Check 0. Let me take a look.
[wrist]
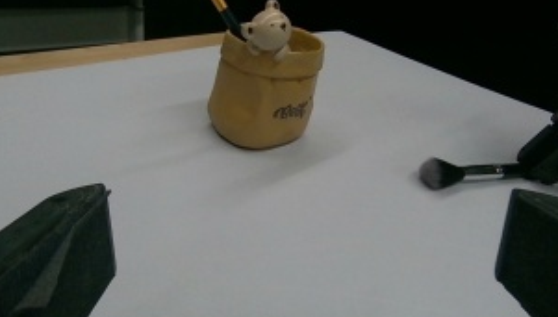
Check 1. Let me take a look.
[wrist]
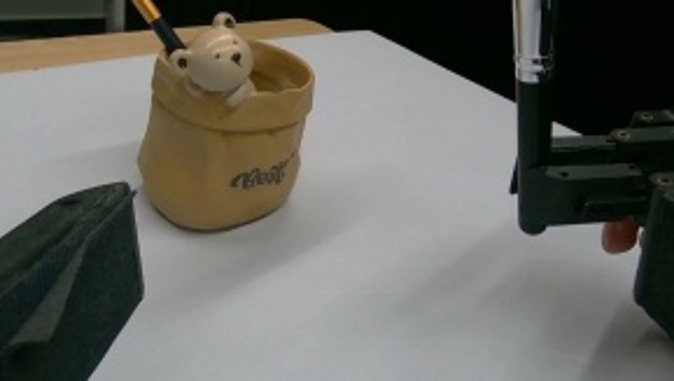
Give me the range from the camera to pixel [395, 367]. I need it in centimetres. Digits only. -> 22.0
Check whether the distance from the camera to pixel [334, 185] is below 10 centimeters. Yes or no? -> No.
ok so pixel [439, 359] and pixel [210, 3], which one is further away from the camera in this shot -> pixel [210, 3]
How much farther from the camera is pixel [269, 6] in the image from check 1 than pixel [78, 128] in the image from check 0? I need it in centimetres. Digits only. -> 114.6
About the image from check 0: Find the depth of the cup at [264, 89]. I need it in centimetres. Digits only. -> 28.9
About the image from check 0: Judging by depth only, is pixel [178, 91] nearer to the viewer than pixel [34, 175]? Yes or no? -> No.
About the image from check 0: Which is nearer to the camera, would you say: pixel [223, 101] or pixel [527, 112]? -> pixel [223, 101]
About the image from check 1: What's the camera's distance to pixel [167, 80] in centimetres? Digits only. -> 22.7
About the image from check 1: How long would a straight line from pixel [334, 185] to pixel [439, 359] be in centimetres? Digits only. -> 13.2
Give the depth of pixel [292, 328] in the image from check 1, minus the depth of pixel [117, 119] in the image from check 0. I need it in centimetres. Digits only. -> -9.6
